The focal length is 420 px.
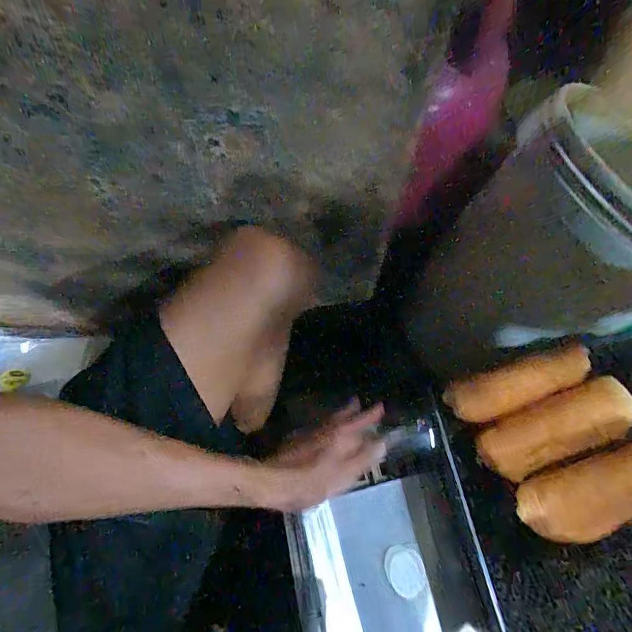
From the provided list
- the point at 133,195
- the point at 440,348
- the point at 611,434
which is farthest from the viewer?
the point at 440,348

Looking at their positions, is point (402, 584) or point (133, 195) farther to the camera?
point (402, 584)

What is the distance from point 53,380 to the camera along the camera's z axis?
0.348m

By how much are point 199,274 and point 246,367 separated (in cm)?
13.6

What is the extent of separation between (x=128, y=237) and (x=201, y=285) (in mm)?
90

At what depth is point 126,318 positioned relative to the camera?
364 millimetres

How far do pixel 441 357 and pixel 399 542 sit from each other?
206 millimetres

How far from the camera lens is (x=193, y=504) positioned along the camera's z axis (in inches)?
13.66

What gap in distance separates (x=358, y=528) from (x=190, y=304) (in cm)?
29.4

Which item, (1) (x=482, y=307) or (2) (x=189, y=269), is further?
(1) (x=482, y=307)

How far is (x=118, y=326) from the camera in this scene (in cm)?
36.2

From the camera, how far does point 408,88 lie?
0.313 metres

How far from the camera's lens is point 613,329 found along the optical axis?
488 millimetres

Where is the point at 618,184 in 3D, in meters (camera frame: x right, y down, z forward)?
(0.271, -0.118, 0.375)

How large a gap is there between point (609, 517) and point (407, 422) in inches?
7.67

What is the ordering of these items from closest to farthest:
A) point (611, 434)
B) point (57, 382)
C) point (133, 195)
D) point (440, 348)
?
point (133, 195)
point (57, 382)
point (611, 434)
point (440, 348)

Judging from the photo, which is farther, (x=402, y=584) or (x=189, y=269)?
(x=402, y=584)

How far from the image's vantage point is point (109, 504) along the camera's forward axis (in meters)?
0.317

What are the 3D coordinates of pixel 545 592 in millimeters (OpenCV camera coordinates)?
(227, 273, 414)

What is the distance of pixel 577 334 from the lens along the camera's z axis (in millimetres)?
486

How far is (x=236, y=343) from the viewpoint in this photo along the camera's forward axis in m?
0.455

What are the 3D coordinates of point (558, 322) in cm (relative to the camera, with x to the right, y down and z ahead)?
(27.3, 0.7, 47.1)

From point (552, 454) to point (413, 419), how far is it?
137 mm
